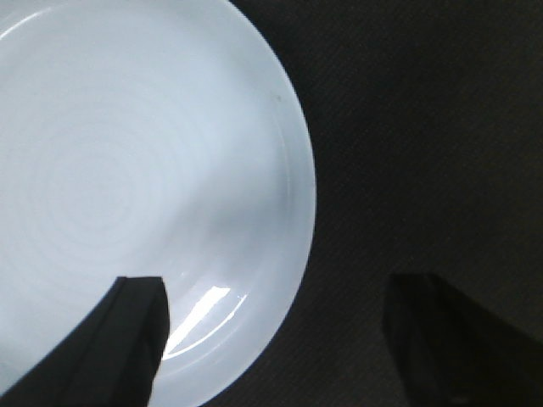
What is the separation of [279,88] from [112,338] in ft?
0.33

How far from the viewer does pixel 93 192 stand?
168 millimetres

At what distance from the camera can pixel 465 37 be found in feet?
0.54

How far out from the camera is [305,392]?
171 millimetres

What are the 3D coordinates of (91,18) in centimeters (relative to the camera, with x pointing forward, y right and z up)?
(16.2, -6.8, 6.6)

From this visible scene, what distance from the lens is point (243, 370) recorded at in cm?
15.7

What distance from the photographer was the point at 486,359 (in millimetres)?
71

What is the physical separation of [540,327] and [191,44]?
6.83 inches

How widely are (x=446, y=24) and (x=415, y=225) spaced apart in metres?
0.08

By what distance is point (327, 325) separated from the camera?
0.17m

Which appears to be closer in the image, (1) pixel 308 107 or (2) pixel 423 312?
(2) pixel 423 312

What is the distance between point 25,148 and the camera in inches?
6.61

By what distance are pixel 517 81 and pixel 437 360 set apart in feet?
0.44

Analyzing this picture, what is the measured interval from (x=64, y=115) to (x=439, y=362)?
0.514 feet

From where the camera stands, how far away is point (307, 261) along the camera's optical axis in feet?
0.56

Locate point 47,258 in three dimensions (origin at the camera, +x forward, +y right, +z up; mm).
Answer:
(169, -89, -27)

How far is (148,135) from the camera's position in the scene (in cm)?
16.5

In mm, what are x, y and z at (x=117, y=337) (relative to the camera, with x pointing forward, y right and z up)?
(82, -30, -29)

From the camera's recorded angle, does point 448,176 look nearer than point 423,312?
No

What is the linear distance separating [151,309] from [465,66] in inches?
5.76
